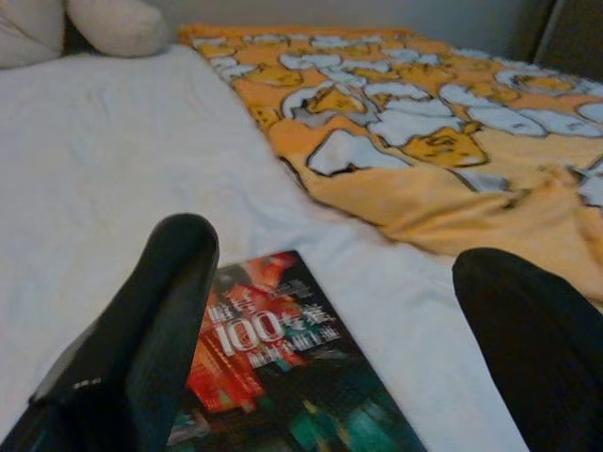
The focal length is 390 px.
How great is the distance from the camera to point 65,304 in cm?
29.0

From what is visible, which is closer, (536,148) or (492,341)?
(492,341)

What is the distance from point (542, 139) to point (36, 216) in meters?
0.67

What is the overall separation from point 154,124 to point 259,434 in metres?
0.50

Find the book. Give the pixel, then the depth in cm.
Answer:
(274,378), 24.1 cm

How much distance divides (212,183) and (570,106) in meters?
0.68

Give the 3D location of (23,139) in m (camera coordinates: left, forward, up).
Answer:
(0.387, 0.524, 0.121)

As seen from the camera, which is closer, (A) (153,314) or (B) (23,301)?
(A) (153,314)

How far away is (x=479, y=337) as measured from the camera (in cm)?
9.3

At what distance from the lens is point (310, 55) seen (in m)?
0.95

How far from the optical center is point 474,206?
0.36 metres

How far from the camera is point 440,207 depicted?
0.36 metres

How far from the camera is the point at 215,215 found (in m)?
0.39

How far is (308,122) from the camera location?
0.58 meters

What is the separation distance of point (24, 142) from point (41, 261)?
0.28 m

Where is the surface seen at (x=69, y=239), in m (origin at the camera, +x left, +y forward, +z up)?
(0.219, 0.355, -0.011)

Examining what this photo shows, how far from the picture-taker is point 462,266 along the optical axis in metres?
0.10

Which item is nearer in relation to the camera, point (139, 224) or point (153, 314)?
point (153, 314)
